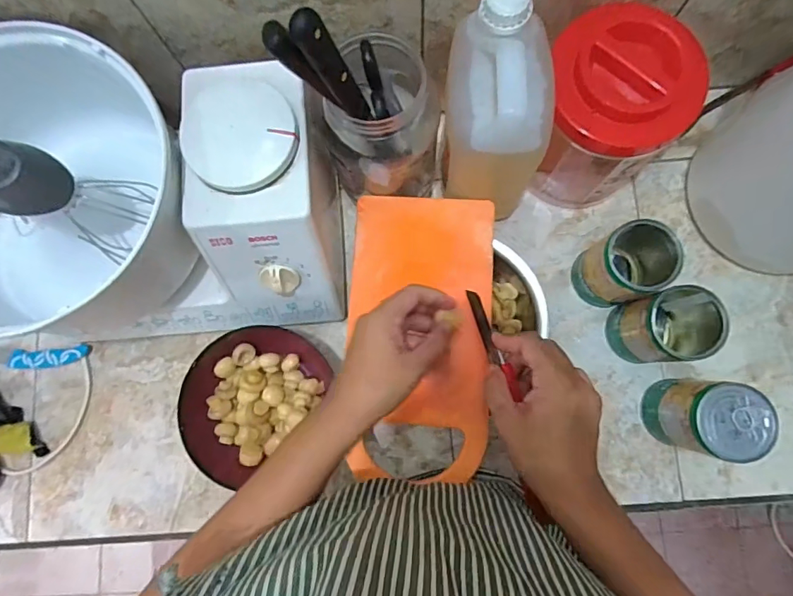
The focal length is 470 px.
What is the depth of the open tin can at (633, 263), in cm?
51.0
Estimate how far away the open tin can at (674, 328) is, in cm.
49.8
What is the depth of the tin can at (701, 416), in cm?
48.3
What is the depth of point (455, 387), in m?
0.463
